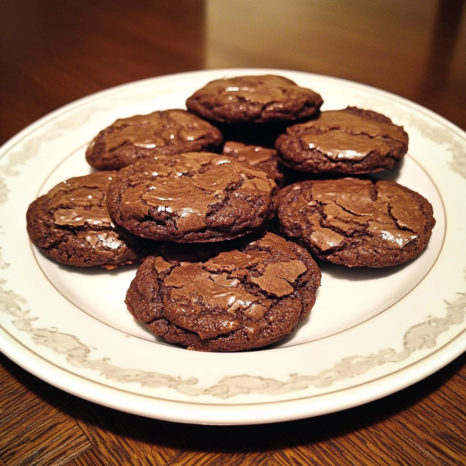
Roughly how long would you say the stack of cookies at (236,209) is (cm)?
18.2
Give an estimate of the overall length of the round cookie at (225,292). Answer in cm.
8.3
Looking at this photo, what's the depth of the round cookie at (225,292) (cm)?
29.2
If I'm looking through this camera, how far away is the stack of cookies at (236,209) (cm)?
30.3
